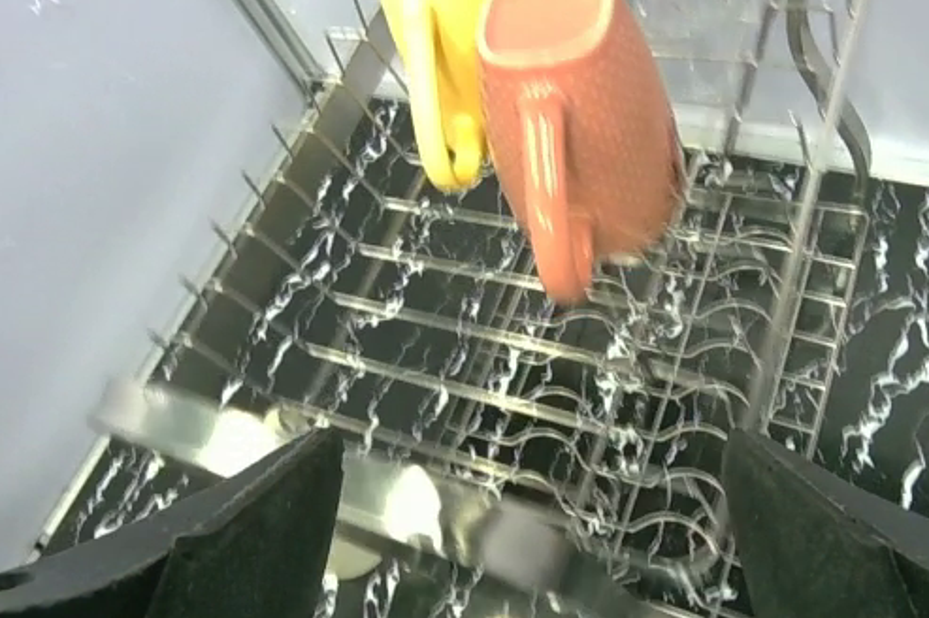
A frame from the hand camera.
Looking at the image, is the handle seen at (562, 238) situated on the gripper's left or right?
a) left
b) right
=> b) right
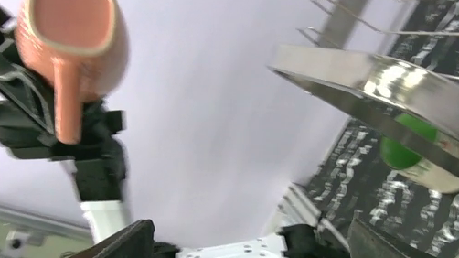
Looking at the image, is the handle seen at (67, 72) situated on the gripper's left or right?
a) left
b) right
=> a) left
